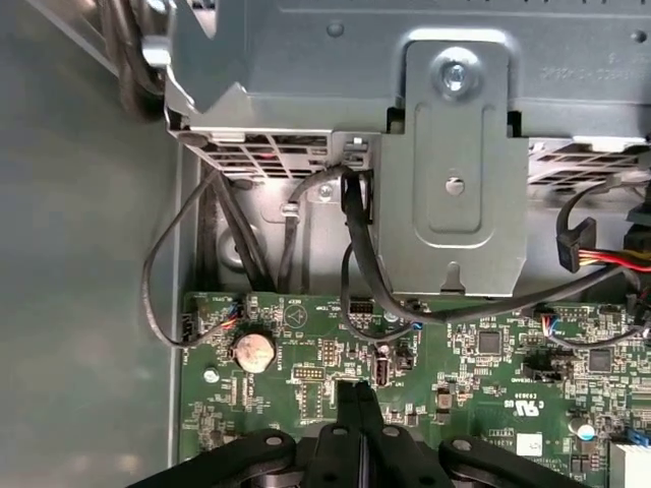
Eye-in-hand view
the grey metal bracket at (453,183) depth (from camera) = 13 cm
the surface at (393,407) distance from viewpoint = 22 cm
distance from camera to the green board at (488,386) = 21 cm
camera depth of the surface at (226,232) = 23 cm
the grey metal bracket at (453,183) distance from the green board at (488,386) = 13 cm
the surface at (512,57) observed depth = 13 cm
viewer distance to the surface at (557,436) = 21 cm
